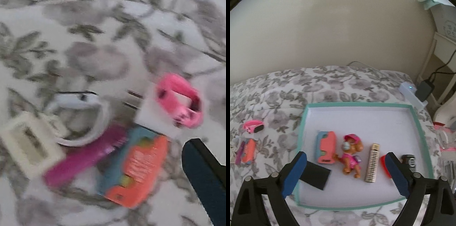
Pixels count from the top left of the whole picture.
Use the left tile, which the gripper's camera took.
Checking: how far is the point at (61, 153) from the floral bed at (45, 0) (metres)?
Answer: 0.189
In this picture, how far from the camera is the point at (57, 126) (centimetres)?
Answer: 20.7
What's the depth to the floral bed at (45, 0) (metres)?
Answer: 0.265
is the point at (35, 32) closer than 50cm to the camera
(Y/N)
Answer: Y.
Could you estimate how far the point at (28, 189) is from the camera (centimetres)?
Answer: 20.4
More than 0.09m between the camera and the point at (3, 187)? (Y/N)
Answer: Y.
